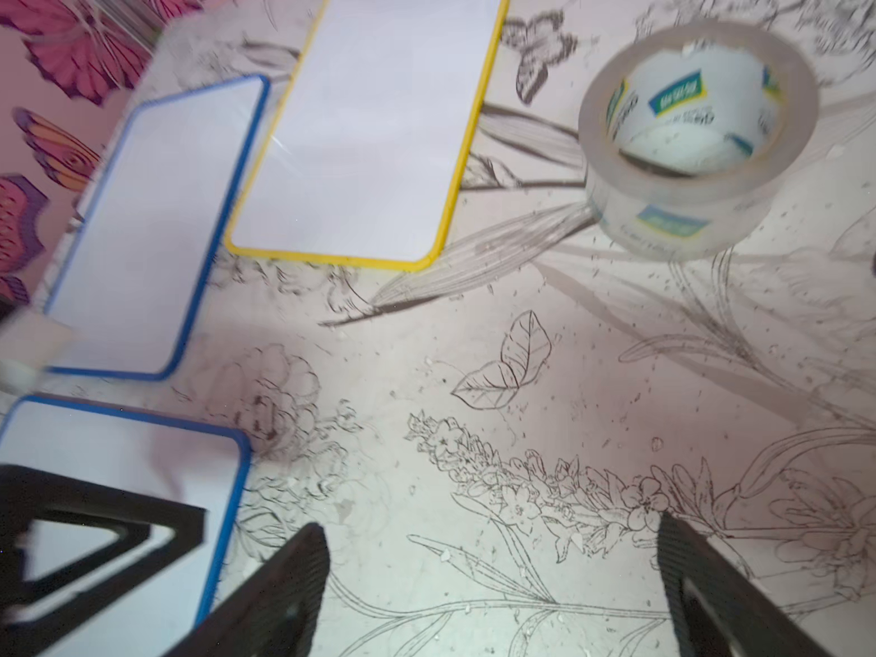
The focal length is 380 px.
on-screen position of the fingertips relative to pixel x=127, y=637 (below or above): above
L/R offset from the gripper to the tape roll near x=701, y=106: right 12 cm
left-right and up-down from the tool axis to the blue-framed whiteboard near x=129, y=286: left 35 cm / down 4 cm
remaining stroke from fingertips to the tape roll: 19 cm
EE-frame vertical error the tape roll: up 10 cm
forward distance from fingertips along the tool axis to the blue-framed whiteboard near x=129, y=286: 27 cm
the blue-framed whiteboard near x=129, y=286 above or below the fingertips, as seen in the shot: above
